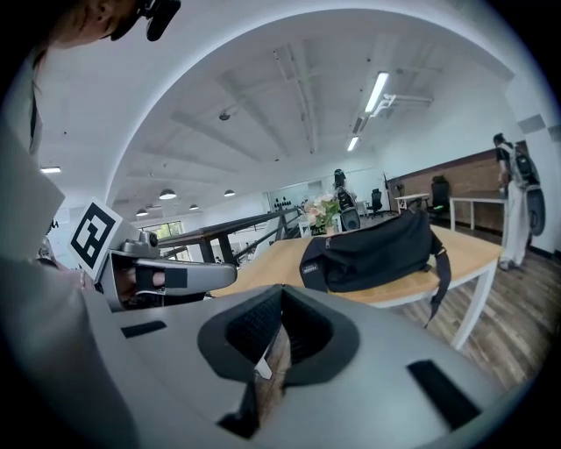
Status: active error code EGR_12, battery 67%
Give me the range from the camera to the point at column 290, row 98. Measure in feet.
7.7 feet

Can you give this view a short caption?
Black bag on an office table

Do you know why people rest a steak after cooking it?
Resting lets the juices settle back into the meat, so fewer run out when it's cut.

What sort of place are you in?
A bright, open office-like room

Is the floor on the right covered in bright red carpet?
No, it's brownish-grey and wood-look.

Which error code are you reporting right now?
The active error code is EGR_12.

